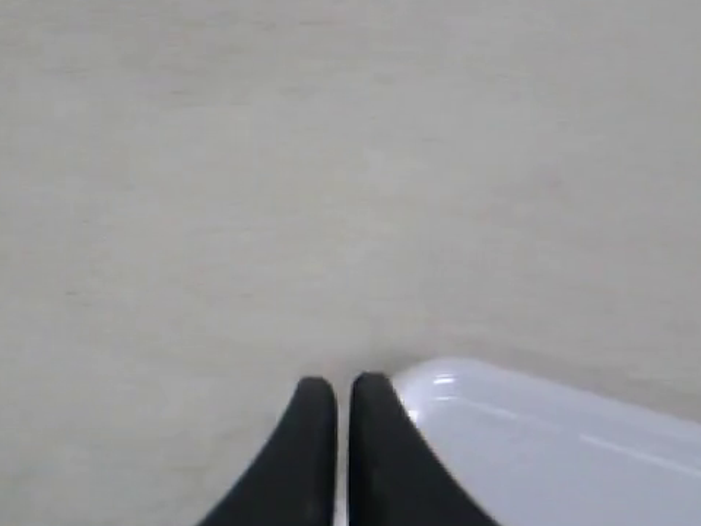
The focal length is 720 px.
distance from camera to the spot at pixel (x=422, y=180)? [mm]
347 mm
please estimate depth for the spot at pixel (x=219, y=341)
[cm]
31.4 cm
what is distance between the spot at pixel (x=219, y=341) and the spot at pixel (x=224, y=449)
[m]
0.047 m
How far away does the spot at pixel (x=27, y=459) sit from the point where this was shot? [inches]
11.6 in
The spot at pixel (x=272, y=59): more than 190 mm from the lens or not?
yes
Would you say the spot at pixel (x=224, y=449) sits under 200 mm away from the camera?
no
